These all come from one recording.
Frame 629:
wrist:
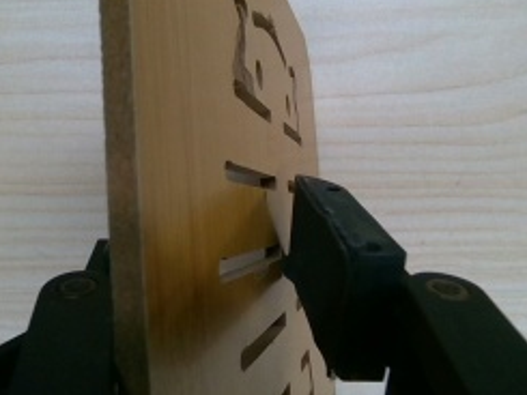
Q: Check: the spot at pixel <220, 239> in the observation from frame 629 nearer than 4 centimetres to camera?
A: No.
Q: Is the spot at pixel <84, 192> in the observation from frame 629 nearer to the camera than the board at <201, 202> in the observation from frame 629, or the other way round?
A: board at <201, 202> in the observation from frame 629
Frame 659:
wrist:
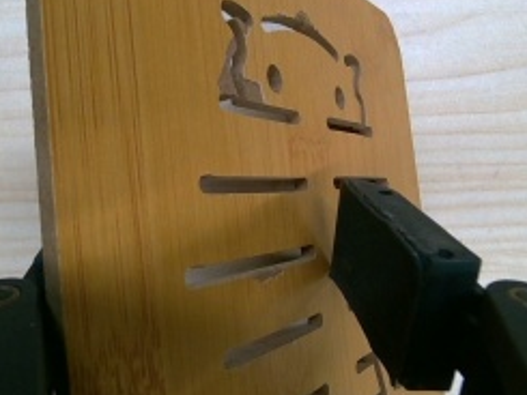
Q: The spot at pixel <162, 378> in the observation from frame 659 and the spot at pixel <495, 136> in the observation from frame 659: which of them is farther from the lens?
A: spot at pixel <495, 136> in the observation from frame 659
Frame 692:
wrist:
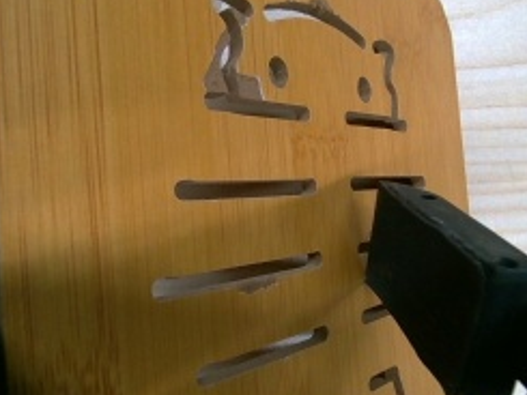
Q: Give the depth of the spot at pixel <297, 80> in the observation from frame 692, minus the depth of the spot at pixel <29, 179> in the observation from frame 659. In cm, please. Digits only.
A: -5.5
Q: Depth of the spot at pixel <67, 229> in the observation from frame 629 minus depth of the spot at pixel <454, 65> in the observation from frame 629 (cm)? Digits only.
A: -2.6
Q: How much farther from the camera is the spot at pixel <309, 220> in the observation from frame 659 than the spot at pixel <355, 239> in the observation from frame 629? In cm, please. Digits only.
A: 2.5
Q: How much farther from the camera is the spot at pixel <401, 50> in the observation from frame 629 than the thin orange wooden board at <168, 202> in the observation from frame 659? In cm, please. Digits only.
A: 11.7
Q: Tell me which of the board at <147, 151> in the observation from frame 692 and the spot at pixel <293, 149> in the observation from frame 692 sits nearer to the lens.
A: board at <147, 151> in the observation from frame 692
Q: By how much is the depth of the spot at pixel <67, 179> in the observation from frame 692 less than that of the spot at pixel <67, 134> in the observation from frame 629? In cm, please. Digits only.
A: 10.6
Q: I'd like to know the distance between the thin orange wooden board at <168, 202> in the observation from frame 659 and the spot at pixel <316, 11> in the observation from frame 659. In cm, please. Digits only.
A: 7.7
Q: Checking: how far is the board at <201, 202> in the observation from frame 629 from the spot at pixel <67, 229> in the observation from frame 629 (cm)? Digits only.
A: 11.8
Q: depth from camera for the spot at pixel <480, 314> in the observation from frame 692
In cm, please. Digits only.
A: 7.3
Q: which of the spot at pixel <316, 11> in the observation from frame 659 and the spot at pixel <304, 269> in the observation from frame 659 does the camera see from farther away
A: spot at pixel <316, 11> in the observation from frame 659
